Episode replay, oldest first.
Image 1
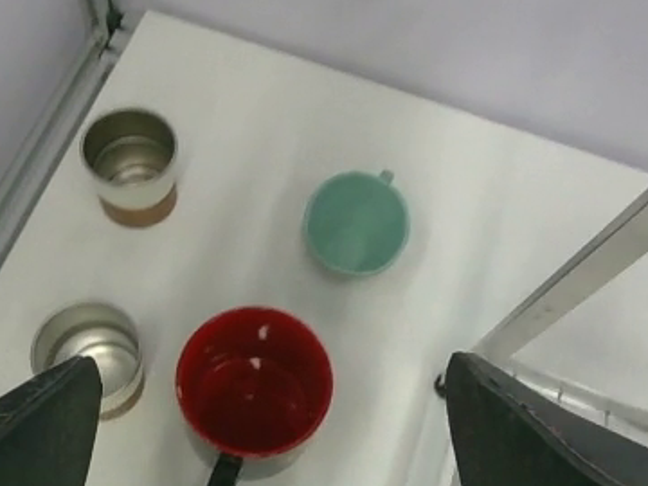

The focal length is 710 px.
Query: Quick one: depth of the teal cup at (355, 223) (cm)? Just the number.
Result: 62.7
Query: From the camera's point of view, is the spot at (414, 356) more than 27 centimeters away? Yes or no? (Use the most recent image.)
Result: Yes
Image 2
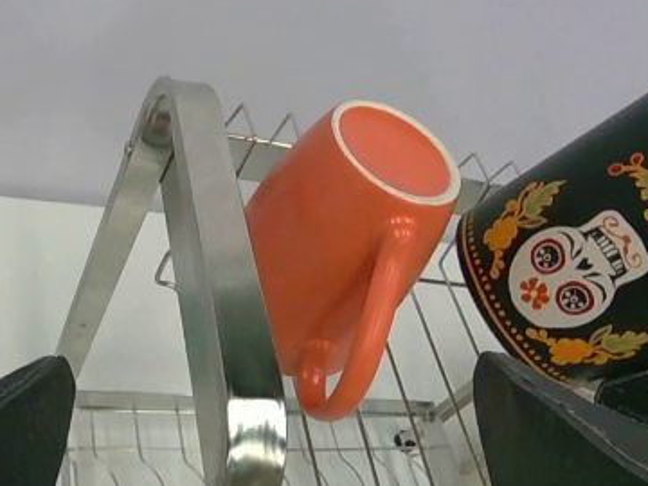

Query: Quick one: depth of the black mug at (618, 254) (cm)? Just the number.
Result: 28.6
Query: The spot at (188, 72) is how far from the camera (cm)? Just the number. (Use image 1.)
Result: 69.9
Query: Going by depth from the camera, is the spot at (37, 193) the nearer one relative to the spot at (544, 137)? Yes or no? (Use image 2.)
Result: Yes
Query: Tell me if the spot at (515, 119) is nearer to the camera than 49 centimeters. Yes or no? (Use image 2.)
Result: No
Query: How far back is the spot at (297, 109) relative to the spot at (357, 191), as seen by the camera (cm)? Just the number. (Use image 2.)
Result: 50.1
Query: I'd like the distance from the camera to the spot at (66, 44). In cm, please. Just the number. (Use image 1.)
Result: 69.6
